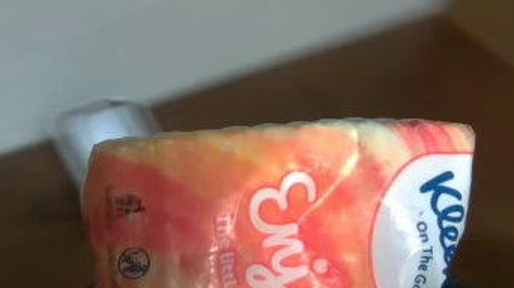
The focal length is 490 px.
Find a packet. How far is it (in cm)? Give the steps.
Pixel: (277, 230)
Edges: (97, 258), (451, 255)
Span in the image = √((451 - 97)² + (258 - 255)²) = 354 px
Real span ≈ 6.0 cm
Depth = focal length × real span / span in the image = 490 × 6.0 / 354 = 8.3 cm
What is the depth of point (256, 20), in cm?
73.9
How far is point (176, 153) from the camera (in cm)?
8.0
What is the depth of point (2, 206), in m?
0.542
